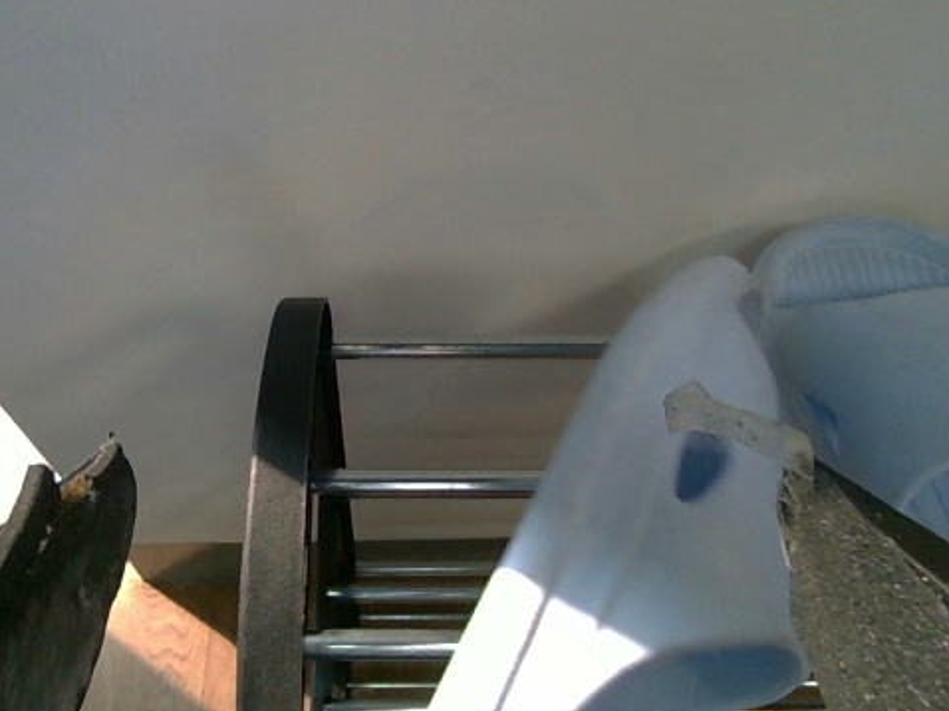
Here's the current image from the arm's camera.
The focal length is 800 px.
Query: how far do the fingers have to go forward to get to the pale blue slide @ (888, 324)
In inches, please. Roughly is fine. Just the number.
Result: 6
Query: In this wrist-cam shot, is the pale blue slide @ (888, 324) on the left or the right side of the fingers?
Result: right
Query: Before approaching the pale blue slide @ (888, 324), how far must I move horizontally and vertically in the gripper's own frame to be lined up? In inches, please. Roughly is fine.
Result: right 7, down 3
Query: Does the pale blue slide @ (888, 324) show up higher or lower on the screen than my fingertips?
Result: higher
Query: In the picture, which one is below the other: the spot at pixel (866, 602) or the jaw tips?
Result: the spot at pixel (866, 602)
